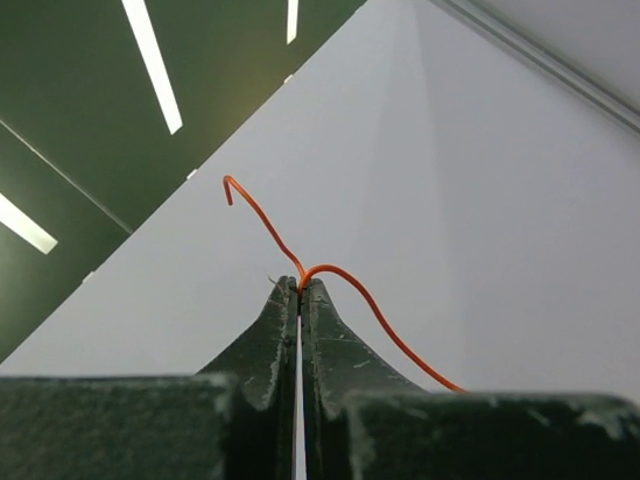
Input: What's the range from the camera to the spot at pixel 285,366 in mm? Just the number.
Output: 85
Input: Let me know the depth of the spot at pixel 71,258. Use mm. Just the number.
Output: 818
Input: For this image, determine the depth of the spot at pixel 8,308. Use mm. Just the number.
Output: 782
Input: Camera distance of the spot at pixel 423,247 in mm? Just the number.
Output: 744
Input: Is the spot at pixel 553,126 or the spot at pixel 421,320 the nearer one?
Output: spot at pixel 421,320
